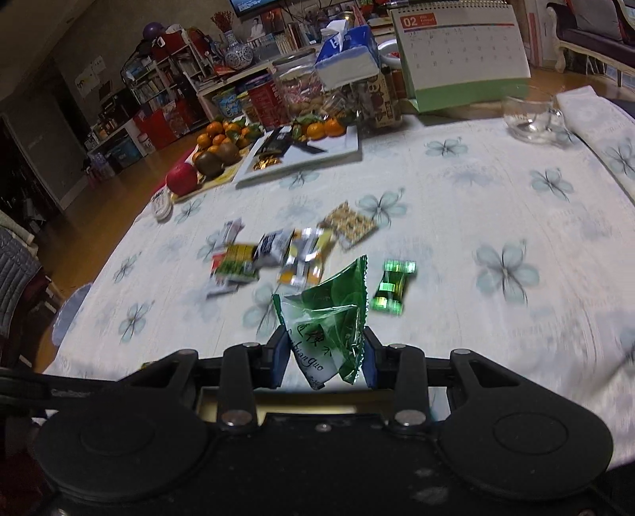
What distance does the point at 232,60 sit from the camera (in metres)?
2.108

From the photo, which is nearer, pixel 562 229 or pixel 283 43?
pixel 562 229

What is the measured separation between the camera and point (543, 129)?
0.367m

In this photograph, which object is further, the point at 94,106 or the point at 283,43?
the point at 94,106

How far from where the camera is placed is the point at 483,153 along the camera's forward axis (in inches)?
15.63

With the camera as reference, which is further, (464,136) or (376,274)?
(464,136)

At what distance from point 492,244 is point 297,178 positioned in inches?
13.35

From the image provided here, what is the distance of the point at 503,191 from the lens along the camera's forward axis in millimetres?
329

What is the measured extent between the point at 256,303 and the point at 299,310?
8.31 inches

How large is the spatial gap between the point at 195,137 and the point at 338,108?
7.529 feet

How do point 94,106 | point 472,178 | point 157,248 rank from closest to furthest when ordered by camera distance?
1. point 472,178
2. point 157,248
3. point 94,106

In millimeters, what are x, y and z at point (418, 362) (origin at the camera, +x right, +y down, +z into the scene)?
(28, 31, 82)

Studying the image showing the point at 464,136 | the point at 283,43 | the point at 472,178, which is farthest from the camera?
the point at 283,43

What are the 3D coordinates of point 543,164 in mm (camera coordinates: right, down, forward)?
(326, -143, 340)

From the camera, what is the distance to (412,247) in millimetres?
318

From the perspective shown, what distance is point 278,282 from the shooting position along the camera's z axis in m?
0.341

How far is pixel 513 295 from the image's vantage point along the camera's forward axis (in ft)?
0.777

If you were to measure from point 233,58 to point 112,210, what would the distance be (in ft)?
5.527

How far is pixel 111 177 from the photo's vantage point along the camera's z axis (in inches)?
112.10

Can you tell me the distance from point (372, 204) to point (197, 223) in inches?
12.79

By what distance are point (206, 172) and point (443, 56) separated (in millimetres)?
550

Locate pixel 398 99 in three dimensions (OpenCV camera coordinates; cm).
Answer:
(15.0, -33.2, 53.7)

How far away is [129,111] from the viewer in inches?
96.70
